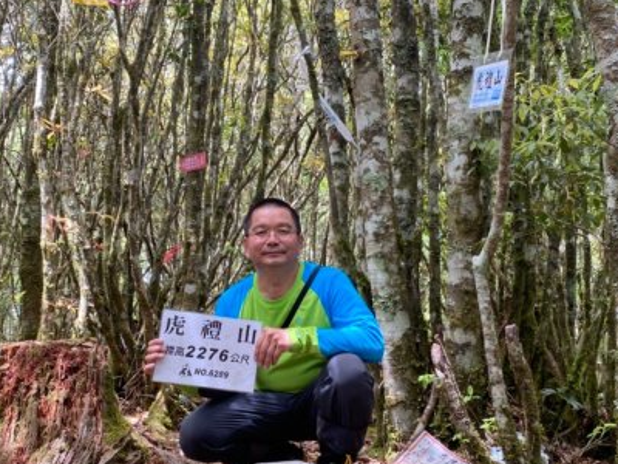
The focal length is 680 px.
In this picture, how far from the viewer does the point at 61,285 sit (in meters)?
5.50

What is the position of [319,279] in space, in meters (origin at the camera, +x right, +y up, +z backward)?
(0.04, -0.21, -3.03)

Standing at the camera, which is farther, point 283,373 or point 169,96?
point 169,96

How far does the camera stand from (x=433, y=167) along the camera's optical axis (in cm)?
502

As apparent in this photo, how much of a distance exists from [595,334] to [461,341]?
2.04 m

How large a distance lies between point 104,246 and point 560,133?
11.2 feet

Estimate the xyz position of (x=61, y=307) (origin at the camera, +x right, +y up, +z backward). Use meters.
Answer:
(-1.77, -0.54, -4.79)

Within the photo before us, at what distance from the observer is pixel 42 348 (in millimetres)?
3264

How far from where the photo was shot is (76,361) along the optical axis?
3.25 meters

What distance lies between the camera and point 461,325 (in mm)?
3628

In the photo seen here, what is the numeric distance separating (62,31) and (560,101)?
3.19m

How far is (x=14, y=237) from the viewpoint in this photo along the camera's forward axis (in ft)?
27.7

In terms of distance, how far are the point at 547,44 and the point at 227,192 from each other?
2965 mm

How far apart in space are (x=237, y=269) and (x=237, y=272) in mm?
315

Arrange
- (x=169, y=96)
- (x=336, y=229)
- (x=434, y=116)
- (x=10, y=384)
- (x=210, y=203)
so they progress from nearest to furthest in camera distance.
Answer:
(x=10, y=384) < (x=336, y=229) < (x=434, y=116) < (x=210, y=203) < (x=169, y=96)

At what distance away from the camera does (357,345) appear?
9.19 feet

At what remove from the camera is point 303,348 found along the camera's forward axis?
8.95 ft

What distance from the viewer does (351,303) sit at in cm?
295

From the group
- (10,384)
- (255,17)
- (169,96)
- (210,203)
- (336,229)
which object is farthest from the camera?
(169,96)

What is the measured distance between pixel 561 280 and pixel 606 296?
0.36 m

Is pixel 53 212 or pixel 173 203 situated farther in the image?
pixel 173 203

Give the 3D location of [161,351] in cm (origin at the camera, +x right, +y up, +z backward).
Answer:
(-60, -49, -275)

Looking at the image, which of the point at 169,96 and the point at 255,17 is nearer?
the point at 255,17
